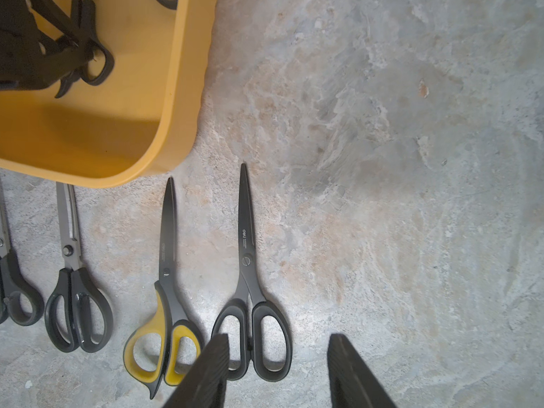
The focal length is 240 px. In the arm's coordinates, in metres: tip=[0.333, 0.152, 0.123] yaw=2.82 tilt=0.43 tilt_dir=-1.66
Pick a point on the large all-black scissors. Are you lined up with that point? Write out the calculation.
Large all-black scissors: at (235, 308)
Spot straight below the gripper: (292, 264)
Offset right in the image ≈ -0.048 m
Offset up in the image ≈ -0.035 m
Image right, in the arm's axes = (cos(yaw), sin(yaw)) = (cos(2.82), sin(2.82)) = (-0.949, 0.316)
Image up, in the arm's axes = (-sin(yaw), cos(yaw)) = (-0.316, -0.949)
Move = offset right × image right + offset up × image up = -0.048 × (-0.949, 0.316) + (-0.035) × (-0.316, -0.949) = (0.057, 0.018) m
New position = tip + move = (0.333, 0.152) + (0.057, 0.018) = (0.390, 0.170) m
Length of the move = √(0.057² + 0.018²) = 0.060 m
Lined up (within 0.02 m)? 0.060 ≥ 0.02, so no
